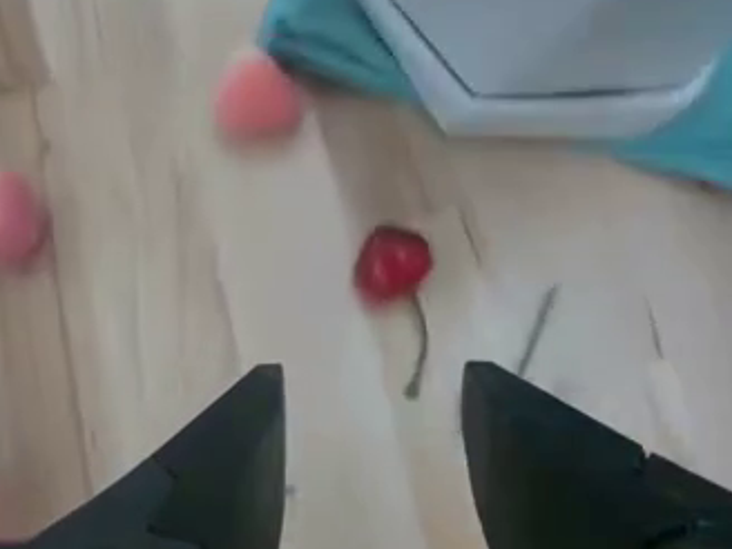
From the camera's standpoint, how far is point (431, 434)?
8.94 inches

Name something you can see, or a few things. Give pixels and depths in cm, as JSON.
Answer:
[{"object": "cherry", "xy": [396, 262], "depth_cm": 22.2}]

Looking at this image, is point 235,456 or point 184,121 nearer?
point 235,456

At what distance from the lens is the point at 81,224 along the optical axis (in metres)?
0.244

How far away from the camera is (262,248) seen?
24.2 cm

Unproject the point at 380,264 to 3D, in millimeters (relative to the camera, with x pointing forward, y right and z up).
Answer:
(223, 4, 3)

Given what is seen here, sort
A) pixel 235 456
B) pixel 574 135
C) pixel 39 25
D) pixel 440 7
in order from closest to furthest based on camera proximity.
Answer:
pixel 235 456
pixel 440 7
pixel 574 135
pixel 39 25

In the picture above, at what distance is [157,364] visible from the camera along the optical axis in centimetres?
23.1

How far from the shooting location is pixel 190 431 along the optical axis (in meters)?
0.080

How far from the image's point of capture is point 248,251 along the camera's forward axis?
0.242m

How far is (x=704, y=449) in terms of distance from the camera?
227 mm

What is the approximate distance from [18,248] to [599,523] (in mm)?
212

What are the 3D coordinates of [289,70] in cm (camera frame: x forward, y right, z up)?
(25.8, -2.8, 7.3)

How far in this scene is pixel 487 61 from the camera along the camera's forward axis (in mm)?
216

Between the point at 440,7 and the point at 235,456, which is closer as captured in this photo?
the point at 235,456

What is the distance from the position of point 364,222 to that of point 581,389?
87mm

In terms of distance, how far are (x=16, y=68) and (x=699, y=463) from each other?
10.60 inches

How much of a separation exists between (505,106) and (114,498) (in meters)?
0.190
